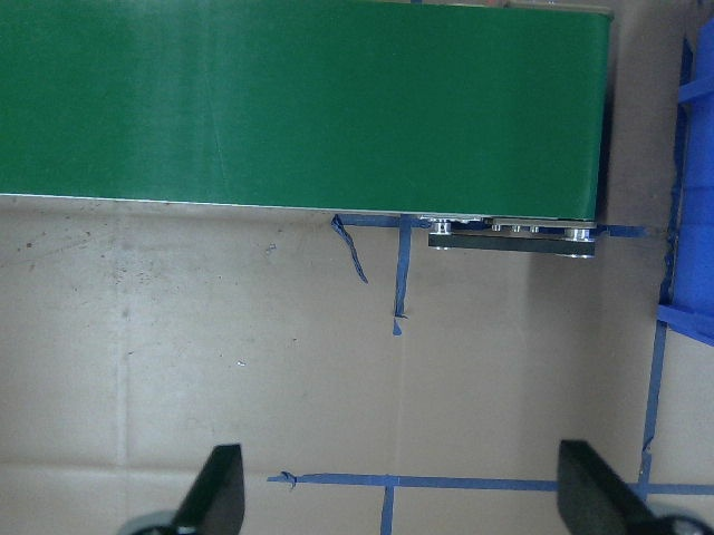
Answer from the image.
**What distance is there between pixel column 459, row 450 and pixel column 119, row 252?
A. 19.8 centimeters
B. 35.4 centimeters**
B

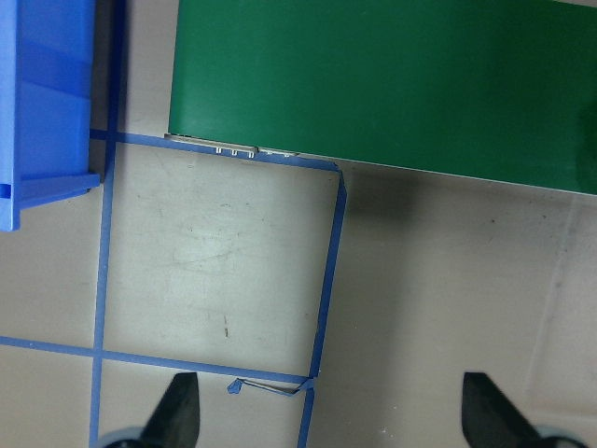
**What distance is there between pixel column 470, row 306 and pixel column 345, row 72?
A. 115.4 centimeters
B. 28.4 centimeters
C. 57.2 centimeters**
B

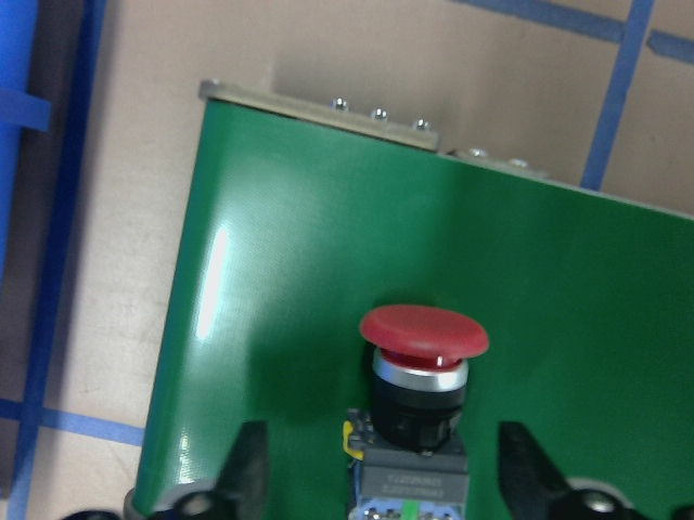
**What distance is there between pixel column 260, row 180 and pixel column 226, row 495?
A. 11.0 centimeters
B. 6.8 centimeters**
A

